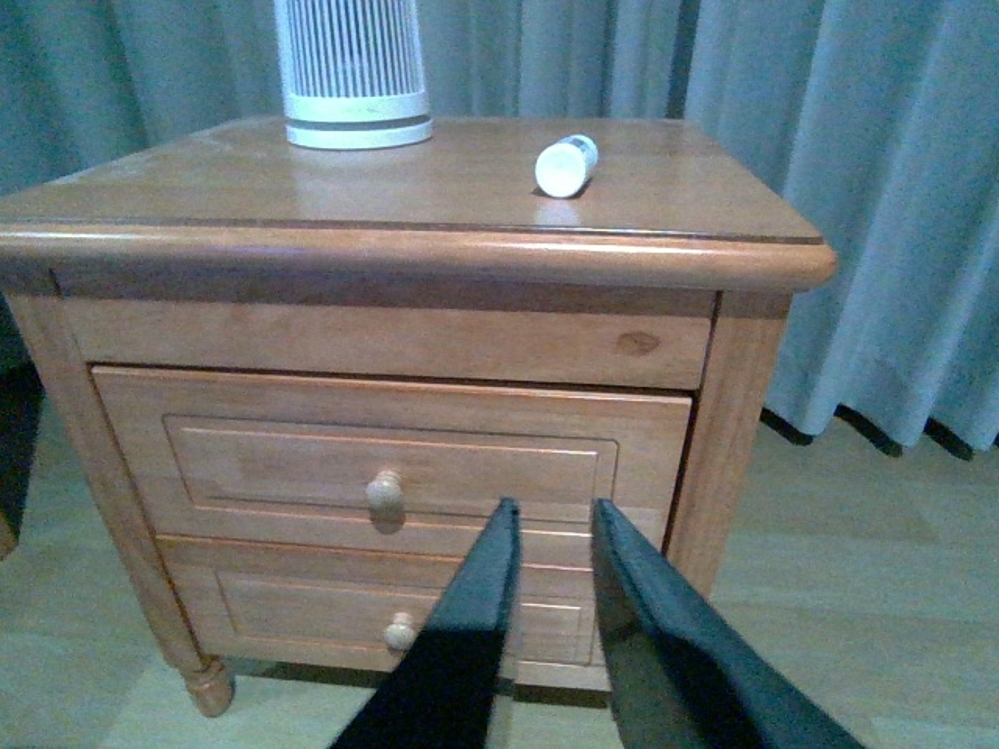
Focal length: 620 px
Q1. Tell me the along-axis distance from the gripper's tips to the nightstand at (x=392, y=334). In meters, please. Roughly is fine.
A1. 0.25 m

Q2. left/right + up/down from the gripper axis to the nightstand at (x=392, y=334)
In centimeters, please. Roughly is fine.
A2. left 7 cm, down 9 cm

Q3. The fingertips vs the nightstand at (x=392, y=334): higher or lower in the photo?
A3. lower

